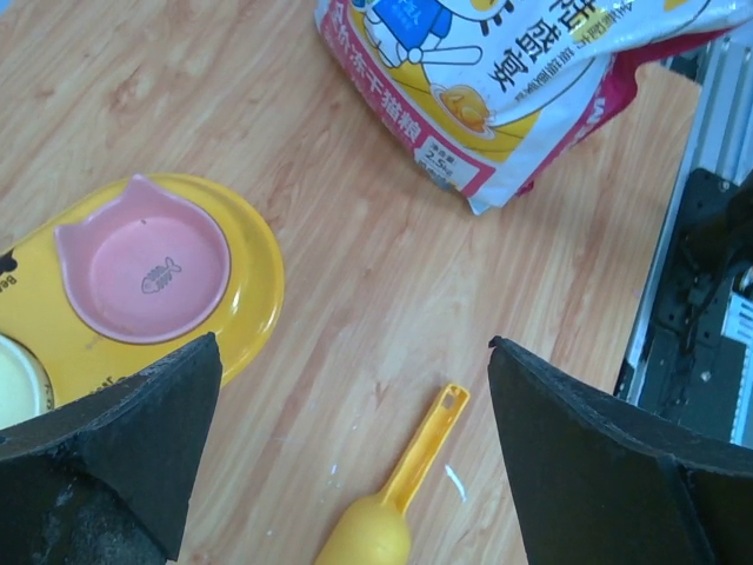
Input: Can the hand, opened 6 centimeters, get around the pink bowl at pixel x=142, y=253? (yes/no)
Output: no
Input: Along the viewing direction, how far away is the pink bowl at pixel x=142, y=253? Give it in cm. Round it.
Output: 44 centimeters
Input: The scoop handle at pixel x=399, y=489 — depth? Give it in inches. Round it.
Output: 16 inches
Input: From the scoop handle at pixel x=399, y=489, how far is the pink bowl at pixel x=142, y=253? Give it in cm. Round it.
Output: 29 centimeters
